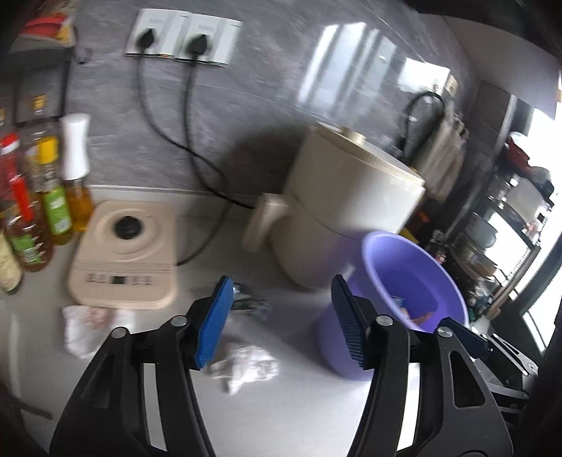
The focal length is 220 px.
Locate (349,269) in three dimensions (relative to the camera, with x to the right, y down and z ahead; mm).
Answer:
(112, 70, 336)

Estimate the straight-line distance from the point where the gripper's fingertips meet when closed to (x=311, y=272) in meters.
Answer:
0.228

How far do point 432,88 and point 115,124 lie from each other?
791 millimetres

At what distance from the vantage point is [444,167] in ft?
1.740

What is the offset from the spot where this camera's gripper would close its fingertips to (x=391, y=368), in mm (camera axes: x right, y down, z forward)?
(34, 9, -81)

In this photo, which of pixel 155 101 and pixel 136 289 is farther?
pixel 155 101

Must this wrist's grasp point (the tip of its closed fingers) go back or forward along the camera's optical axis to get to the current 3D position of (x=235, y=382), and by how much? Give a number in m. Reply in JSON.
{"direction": "forward", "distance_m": 0.076}

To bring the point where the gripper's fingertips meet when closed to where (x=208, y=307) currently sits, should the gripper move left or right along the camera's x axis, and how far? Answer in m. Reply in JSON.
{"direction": "left", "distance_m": 0.031}

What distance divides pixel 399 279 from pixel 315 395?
22.9 cm

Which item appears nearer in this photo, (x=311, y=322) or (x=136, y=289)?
(x=136, y=289)

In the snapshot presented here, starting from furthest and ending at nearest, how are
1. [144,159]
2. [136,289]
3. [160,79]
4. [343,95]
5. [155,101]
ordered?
[343,95] → [144,159] → [155,101] → [160,79] → [136,289]

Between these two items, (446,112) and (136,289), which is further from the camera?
(446,112)

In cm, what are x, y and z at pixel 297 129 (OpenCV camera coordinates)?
(3.4, -19.6, 40.8)

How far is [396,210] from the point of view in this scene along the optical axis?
296 mm

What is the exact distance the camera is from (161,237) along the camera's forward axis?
1.041 feet

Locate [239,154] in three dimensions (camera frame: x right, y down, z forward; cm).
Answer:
(-8.0, -13.9, 40.2)

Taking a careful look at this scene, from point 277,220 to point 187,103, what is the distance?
269mm

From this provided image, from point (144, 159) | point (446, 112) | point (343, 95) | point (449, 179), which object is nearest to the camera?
point (144, 159)

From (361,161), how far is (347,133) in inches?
2.73

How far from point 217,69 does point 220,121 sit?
0.326 feet

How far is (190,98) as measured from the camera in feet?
0.974

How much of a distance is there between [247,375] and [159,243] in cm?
23.5

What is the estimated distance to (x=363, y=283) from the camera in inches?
7.94

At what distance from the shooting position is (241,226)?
45.9cm

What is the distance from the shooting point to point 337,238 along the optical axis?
0.303m

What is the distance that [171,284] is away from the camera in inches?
10.20

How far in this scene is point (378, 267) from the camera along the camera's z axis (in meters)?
0.318
